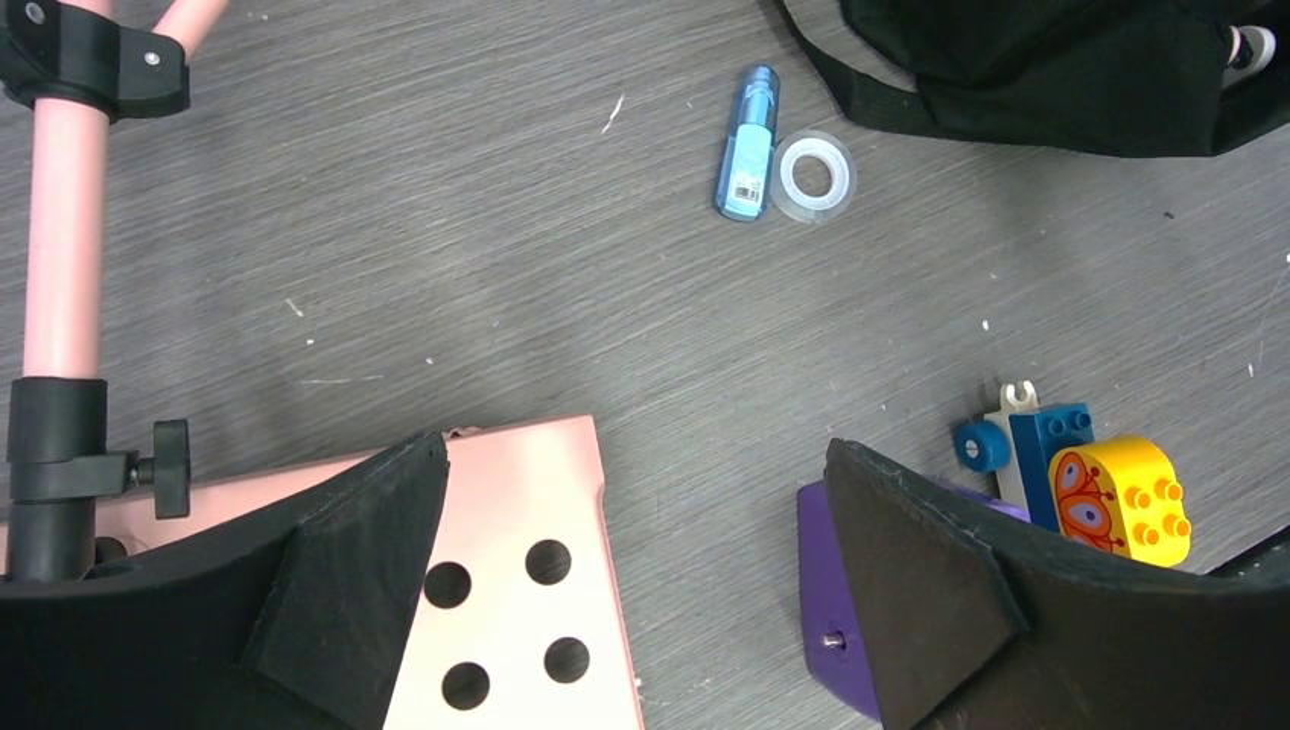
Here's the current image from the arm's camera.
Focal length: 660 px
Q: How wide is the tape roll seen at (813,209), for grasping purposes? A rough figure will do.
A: 5 cm
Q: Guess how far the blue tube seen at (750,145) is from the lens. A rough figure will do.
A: 35 cm
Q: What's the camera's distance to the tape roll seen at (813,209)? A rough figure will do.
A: 35 cm
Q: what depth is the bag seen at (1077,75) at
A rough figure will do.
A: 30 cm
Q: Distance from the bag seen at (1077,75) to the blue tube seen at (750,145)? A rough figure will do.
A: 15 cm
